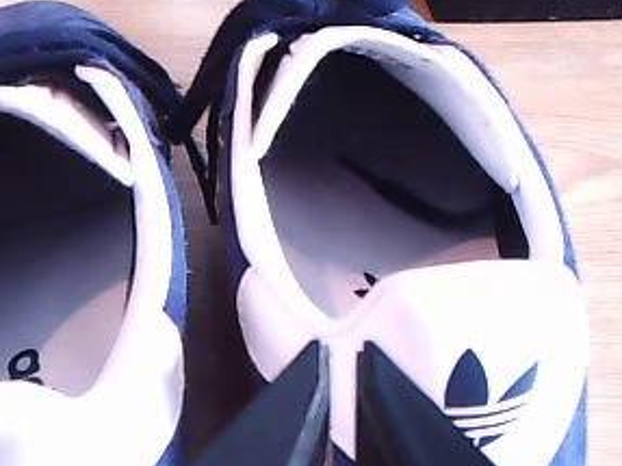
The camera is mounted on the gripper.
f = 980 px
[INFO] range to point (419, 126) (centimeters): 25
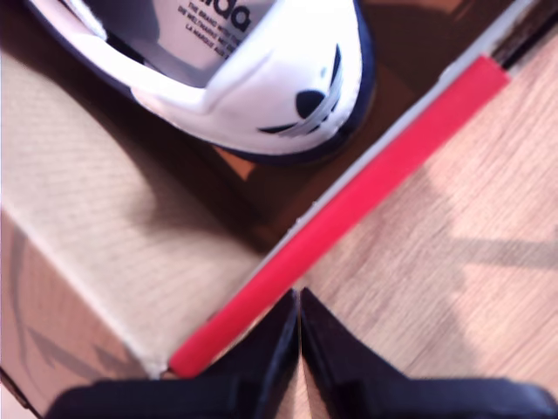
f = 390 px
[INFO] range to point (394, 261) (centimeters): 18
